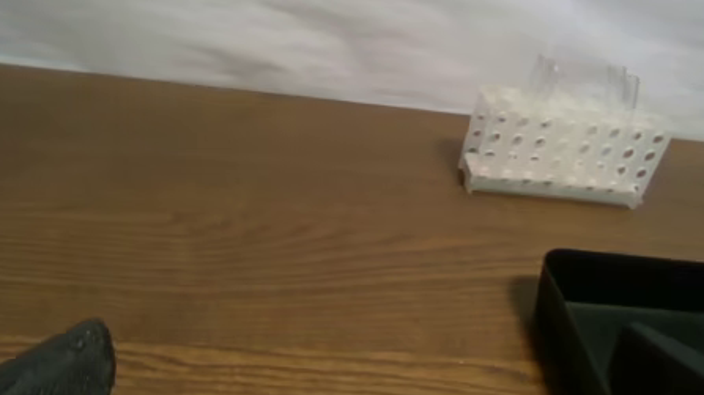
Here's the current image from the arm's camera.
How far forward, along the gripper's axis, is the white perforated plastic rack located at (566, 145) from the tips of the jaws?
About 36.8 cm along the axis.
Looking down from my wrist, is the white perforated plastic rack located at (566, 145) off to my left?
No
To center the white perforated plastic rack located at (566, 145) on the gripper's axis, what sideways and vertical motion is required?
Shift 16.8 cm right and 11.9 cm down.
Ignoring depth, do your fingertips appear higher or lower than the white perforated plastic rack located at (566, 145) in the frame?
The fingertips are lower in the frame.
